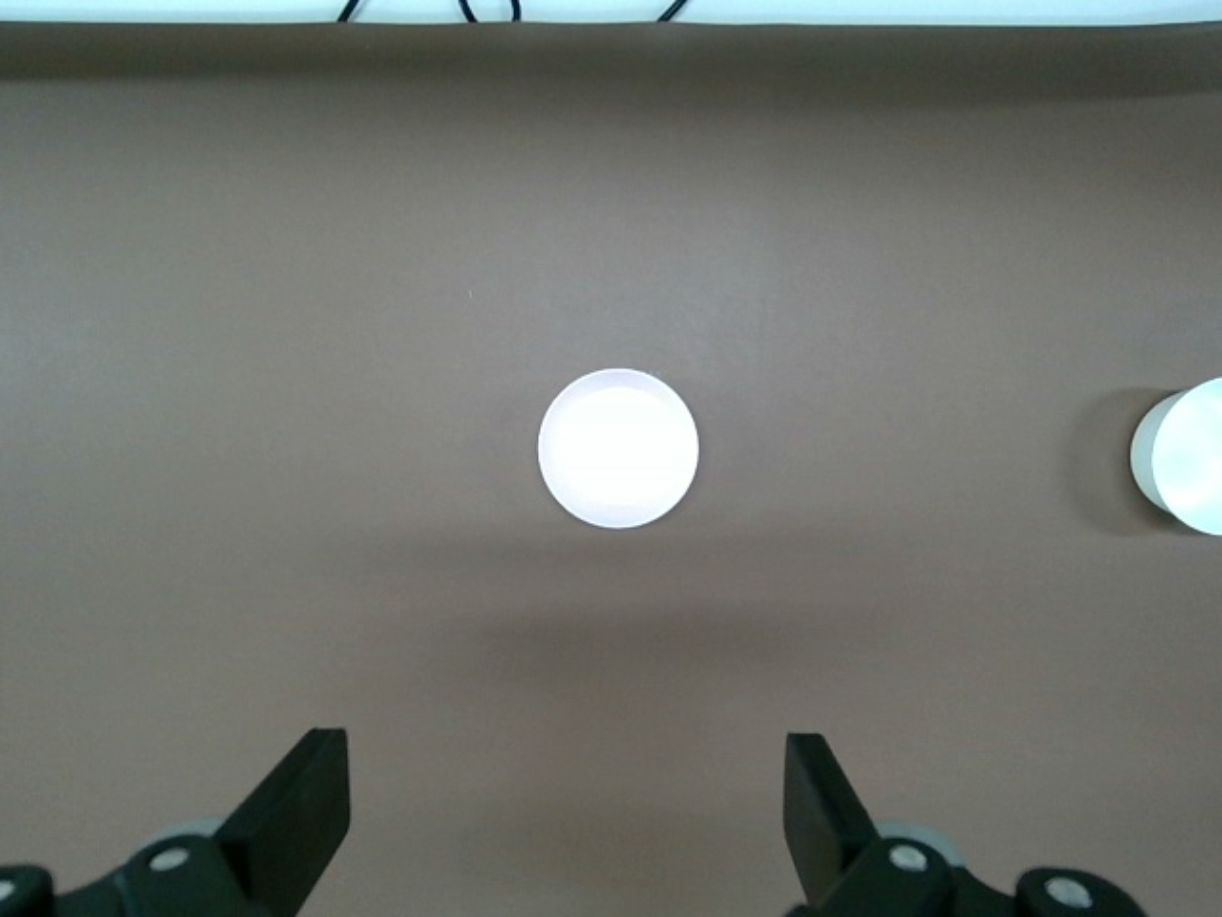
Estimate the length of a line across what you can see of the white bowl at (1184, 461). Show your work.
Physical size ~ 9.3 cm
Edges: (1175, 394), (1175, 518)
Apparent size = 518 - 394 = 124 px
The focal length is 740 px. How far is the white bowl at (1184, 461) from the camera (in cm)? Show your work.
Depth = focal length * physical size / apparent size = 740 * 9.3 / 124 = 55.5 cm
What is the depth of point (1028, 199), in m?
0.565
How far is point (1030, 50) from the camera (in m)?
0.556
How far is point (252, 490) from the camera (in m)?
0.605
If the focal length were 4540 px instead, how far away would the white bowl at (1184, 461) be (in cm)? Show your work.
Depth = focal length * physical size / apparent size = 4540 * 9.3 / 124 = 340.5 cm
